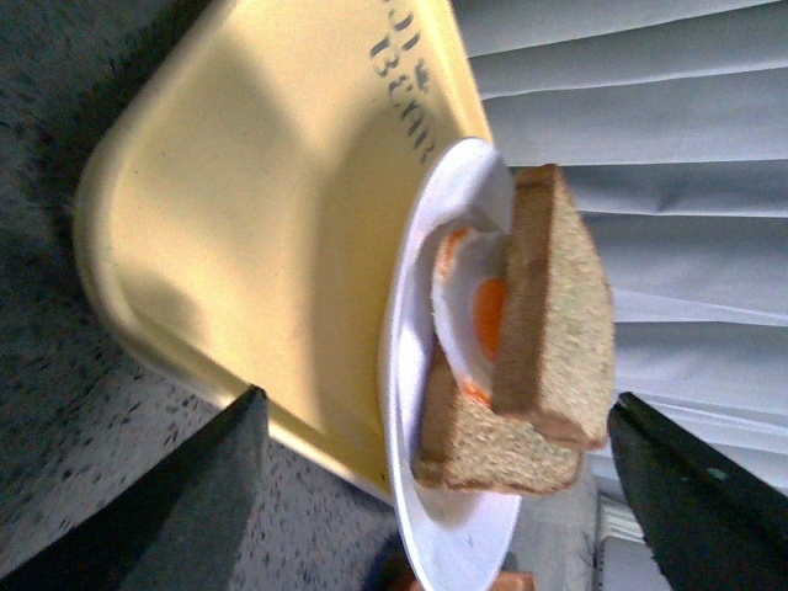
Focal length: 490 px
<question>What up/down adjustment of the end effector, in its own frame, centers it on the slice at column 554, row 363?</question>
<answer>5.5 centimeters down.</answer>
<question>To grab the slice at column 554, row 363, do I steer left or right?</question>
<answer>Right.</answer>
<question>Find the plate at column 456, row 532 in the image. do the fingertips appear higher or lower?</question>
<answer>Higher.</answer>
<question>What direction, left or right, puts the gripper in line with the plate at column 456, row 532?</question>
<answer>Right.</answer>
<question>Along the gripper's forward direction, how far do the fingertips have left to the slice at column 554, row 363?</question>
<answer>8.6 centimeters.</answer>
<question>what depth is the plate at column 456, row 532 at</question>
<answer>22.3 centimeters.</answer>
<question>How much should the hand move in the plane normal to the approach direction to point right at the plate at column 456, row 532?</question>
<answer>2.0 centimeters to the right, 13.3 centimeters down.</answer>
